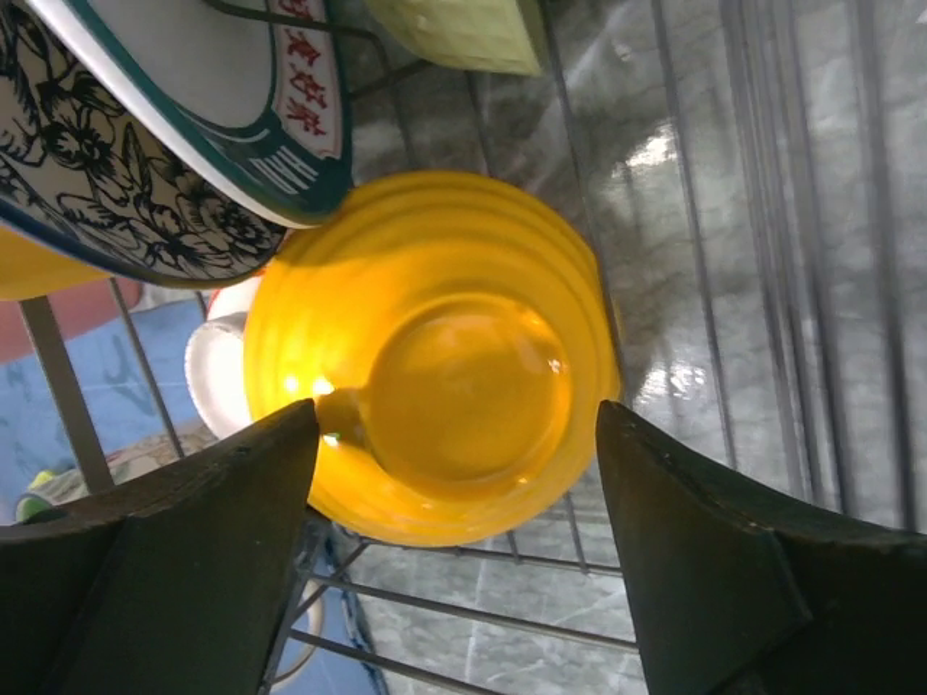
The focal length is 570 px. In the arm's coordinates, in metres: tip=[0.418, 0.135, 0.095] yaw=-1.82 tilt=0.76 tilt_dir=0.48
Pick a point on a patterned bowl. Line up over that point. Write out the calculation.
Patterned bowl: at (91, 187)
Going straight down, the gripper lands at: (459, 411)
Gap right in the picture ≈ -0.055 m
Gap up in the picture ≈ 0.059 m
Picture right, in the arm's axes = (cos(yaw), sin(yaw)) = (cos(-1.82), sin(-1.82)) = (-0.247, -0.969)
Picture up, in the arm's axes = (-sin(yaw), cos(yaw)) = (0.969, -0.247)
Move = gap right × picture right + gap up × picture up = -0.055 × (-0.247, -0.969) + 0.059 × (0.969, -0.247) = (0.071, 0.039) m
New position = tip + move = (0.418, 0.135) + (0.071, 0.039) = (0.489, 0.174) m
Distance to move = √(0.071² + 0.039²) = 0.081 m
Lined up before the move (within 0.02 m)? 0.081 ≥ 0.02, so no
